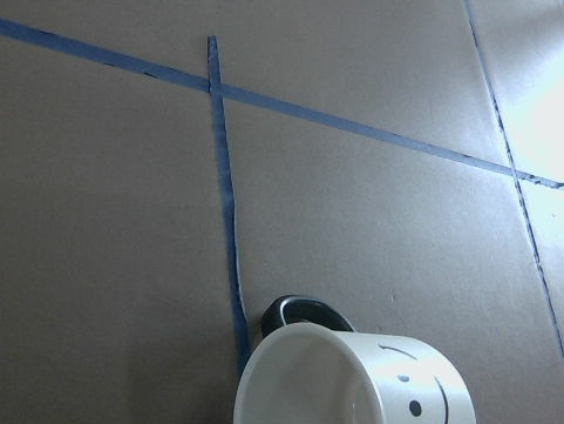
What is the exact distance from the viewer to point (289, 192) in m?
0.361

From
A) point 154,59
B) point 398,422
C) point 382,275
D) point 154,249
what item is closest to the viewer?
point 398,422

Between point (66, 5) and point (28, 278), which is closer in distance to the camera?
point (28, 278)

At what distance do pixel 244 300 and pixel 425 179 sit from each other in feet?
0.771

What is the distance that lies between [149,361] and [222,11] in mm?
238

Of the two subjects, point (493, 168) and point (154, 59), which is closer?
point (154, 59)

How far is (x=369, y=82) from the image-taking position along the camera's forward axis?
468mm

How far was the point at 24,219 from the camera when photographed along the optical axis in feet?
0.804

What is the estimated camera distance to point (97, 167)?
27.6 centimetres

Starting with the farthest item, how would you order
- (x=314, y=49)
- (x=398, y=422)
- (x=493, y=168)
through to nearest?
(x=493, y=168) → (x=314, y=49) → (x=398, y=422)

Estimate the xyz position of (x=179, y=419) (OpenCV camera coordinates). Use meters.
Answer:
(-0.049, 0.100, 0.264)

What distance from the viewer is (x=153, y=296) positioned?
0.274 metres

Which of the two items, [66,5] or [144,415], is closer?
[144,415]

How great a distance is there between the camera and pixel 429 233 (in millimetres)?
454

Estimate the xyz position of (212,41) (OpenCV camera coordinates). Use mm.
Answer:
(-45, -112, 357)

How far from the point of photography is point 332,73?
436 millimetres

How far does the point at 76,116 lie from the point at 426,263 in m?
0.287

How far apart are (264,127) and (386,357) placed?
181mm

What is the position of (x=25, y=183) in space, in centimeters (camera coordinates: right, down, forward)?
(-11.8, -1.3, 25.0)

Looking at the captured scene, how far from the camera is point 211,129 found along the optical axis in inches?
13.13

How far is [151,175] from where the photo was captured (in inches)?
11.64

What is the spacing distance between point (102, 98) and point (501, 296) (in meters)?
0.387
